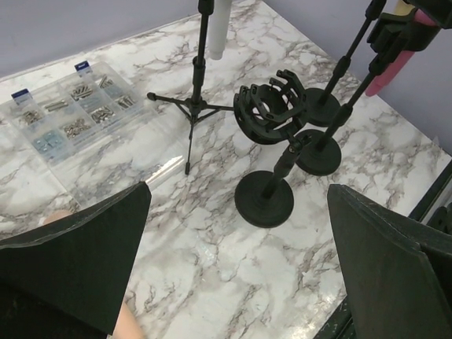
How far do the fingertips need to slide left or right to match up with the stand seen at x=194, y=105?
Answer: I'd say 0.101 metres to the left.
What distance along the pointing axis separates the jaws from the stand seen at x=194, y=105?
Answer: The stand seen at x=194, y=105 is 0.347 metres ahead.
